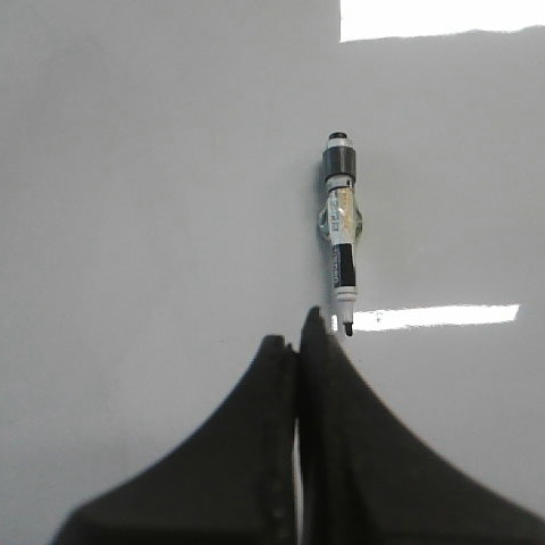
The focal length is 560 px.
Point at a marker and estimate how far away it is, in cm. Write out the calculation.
Position in the image: (340, 218)
Edges: (340, 133), (340, 317)
Size in pixels = 317 - 133 = 184 px
True size: about 11.8 cm
Depth = focal length * true size / size in pixels = 560 * 11.8 / 184 = 35.9 cm
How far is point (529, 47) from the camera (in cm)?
40.0
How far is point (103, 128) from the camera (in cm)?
38.8
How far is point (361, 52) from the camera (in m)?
0.400
